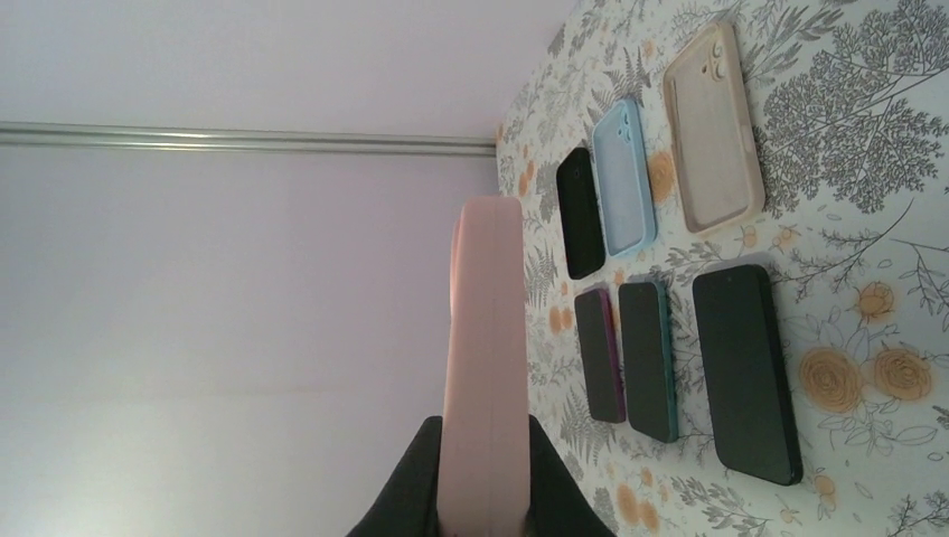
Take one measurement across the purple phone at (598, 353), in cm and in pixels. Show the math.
Actual size ≈ 14.6 cm
Endpoints: (590, 289), (608, 420)
Apparent size = √((608 − 590)² + (420 − 289)²) = 132 px
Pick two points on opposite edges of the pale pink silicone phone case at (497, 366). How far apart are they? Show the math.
Actual size ≈ 1.1 cm
Endpoints: (448, 366), (526, 366)
Apparent size = 526 − 448 = 78 px
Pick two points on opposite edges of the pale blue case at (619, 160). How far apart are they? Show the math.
Actual size ≈ 15.3 cm
Endpoints: (611, 109), (633, 251)
Apparent size = √((633 − 611)² + (251 − 109)²) = 144 px
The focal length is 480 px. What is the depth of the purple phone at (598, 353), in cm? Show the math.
Distance = focal length × actual size ÷ apparent size = 480 × 14.6 ÷ 132 = 53.1 cm
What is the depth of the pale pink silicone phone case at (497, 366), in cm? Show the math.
Distance = focal length × actual size ÷ apparent size = 480 × 1.1 ÷ 78 = 6.8 cm
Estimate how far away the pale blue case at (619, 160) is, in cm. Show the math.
Distance = focal length × actual size ÷ apparent size = 480 × 15.3 ÷ 144 = 51.0 cm
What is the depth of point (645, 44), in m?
0.454
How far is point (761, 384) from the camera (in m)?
0.324
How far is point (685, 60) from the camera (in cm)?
39.4
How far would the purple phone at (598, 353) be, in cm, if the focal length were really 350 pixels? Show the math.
Distance = focal length × actual size ÷ apparent size = 350 × 14.6 ÷ 132 = 38.7 cm
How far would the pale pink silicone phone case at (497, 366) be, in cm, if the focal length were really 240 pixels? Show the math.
Distance = focal length × actual size ÷ apparent size = 240 × 1.1 ÷ 78 = 3.4 cm
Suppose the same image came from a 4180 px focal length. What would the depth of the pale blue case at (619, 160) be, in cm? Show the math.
Distance = focal length × actual size ÷ apparent size = 4180 × 15.3 ÷ 144 = 444.1 cm
